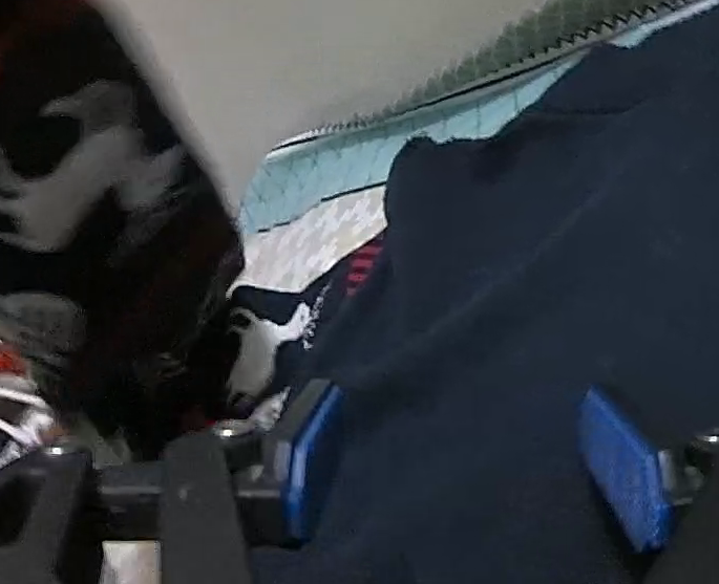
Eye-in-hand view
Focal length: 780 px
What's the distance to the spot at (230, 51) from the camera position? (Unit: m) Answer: 0.574
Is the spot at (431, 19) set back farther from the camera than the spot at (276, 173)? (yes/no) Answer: no
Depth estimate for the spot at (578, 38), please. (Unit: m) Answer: 0.357
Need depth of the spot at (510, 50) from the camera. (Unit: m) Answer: 0.398
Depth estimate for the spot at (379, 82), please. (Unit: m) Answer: 0.514
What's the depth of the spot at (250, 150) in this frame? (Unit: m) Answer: 0.699
